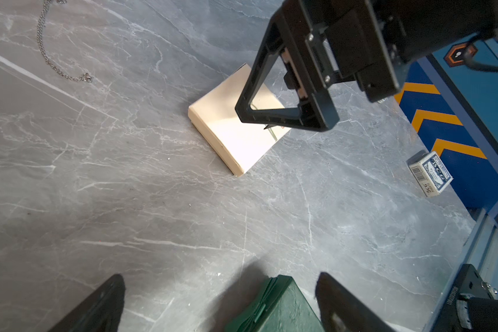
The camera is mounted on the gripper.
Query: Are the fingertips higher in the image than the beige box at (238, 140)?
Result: No
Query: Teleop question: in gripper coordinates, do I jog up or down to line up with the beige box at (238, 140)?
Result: Up
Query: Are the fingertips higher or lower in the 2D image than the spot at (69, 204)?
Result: Lower
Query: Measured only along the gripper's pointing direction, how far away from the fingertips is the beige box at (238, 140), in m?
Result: 0.14 m
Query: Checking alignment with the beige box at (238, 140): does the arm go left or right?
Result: Right
